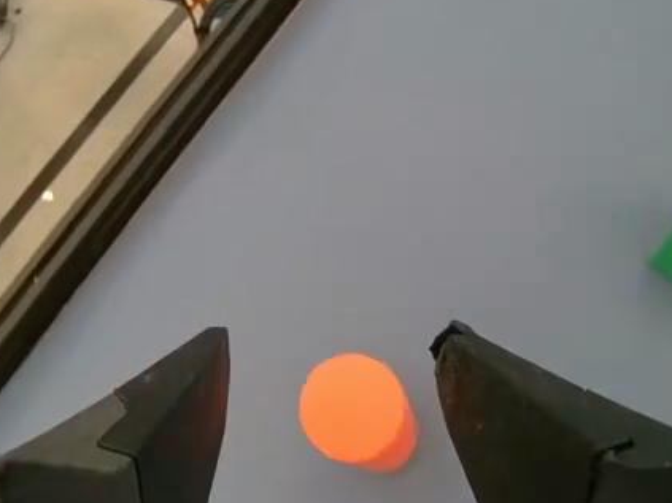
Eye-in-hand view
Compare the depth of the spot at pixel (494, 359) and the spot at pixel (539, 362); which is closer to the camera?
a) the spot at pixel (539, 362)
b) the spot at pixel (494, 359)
b) the spot at pixel (494, 359)
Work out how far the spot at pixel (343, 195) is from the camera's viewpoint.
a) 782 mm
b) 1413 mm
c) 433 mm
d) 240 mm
d) 240 mm
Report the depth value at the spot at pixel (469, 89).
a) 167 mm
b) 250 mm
b) 250 mm
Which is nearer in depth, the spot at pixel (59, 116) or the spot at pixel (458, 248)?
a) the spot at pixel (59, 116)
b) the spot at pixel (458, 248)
b) the spot at pixel (458, 248)
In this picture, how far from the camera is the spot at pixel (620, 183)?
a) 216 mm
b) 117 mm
a) 216 mm
